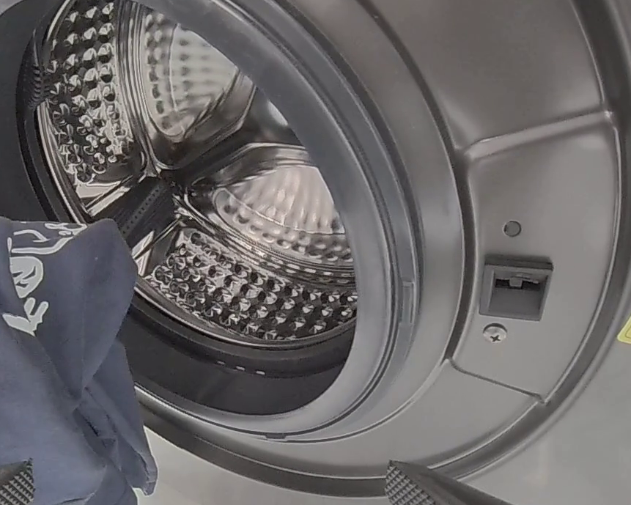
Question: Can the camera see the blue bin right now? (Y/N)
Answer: N

Question: Tell me the distance between the camera and pixel [363, 258]. Measure in m. A rough figure will do.
Answer: ~0.14m

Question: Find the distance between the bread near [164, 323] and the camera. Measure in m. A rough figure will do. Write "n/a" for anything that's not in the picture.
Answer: n/a

Question: Give the pixel coordinates of the drum. Write "n/a" for anything that's not in the picture.
Answer: [201, 194]

